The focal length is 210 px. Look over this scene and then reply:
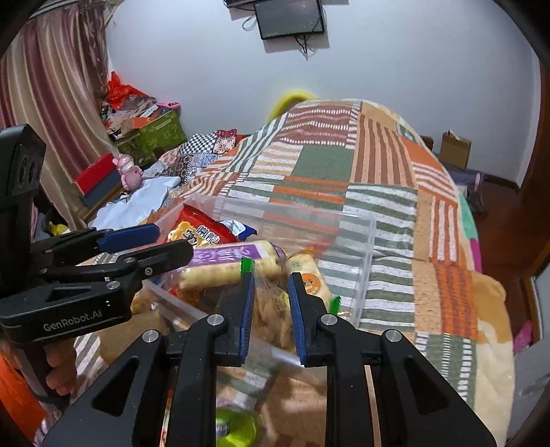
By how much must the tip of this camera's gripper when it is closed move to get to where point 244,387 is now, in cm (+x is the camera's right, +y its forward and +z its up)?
(-2.3, 2.3, -10.7)

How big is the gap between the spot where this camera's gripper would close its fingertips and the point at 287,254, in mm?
157

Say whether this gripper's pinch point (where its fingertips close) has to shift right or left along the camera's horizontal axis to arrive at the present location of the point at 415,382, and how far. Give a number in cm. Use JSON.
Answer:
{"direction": "right", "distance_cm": 4.8}

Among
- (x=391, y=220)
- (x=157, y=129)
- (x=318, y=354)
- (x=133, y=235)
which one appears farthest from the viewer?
(x=157, y=129)

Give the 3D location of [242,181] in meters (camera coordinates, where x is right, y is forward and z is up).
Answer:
(-0.051, 0.408, 0.092)

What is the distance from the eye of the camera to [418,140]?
482mm

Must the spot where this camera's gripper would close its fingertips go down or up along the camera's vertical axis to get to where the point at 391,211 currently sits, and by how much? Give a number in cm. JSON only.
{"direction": "up", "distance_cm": 6.2}

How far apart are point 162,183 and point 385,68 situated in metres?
1.430

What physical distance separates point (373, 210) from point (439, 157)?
121.2 centimetres

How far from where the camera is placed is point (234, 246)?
20.1 cm

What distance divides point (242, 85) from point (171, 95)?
0.665 metres

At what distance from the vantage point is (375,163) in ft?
1.170

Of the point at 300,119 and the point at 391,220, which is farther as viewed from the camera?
the point at 300,119

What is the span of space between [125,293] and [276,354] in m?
0.093

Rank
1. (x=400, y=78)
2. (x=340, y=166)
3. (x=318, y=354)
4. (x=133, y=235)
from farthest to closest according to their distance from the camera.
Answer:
(x=400, y=78) → (x=340, y=166) → (x=133, y=235) → (x=318, y=354)

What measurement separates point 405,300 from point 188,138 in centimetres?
195.9

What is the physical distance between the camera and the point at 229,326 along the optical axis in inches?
3.00

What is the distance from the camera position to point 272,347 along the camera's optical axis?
0.119 m

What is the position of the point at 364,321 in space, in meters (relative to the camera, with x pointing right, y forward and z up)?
(0.095, 0.181, -0.093)

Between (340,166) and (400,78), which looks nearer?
(340,166)

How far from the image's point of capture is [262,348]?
0.121m

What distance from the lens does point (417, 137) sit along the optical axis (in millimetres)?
503

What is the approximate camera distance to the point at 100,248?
133 millimetres

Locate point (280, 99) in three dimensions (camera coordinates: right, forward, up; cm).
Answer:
(8.1, 127.1, 87.9)

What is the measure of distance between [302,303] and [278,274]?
11.4 cm

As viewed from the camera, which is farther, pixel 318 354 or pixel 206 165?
pixel 206 165

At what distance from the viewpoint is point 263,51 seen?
103.6cm
